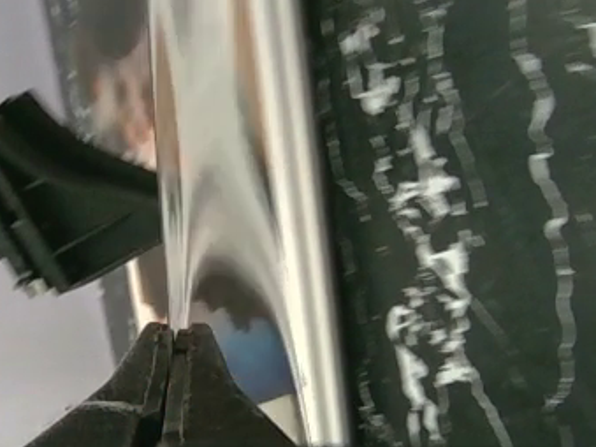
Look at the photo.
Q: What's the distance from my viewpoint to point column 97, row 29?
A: The z-distance from the camera to point column 97, row 29 is 670 millimetres.
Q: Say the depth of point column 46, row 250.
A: Point column 46, row 250 sits 406 millimetres from the camera.
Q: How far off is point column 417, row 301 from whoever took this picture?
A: From the viewpoint of this photo, point column 417, row 301 is 361 millimetres away.
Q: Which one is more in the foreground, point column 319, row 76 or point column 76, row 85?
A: Looking at point column 319, row 76 and point column 76, row 85, the camera sits closer to point column 319, row 76.
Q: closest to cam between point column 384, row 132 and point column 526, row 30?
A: Of point column 384, row 132 and point column 526, row 30, the shallower in depth is point column 526, row 30.
